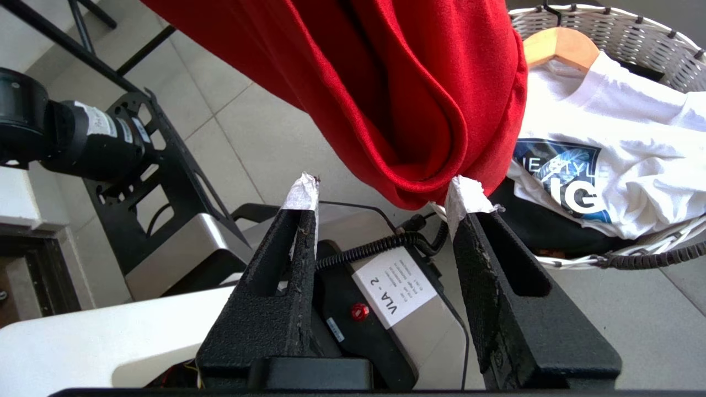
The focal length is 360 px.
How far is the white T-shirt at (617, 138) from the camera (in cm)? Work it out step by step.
True size ≈ 19.3 cm
Edge pixels: (599, 229), (631, 74)
Apparent size = √((631 - 599)² + (229 - 74)²) = 158 px
Distance = focal length · true size / apparent size = 360 · 19.3 / 158 = 44.0 cm
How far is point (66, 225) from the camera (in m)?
1.16
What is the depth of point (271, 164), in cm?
97.1
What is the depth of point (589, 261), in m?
0.40
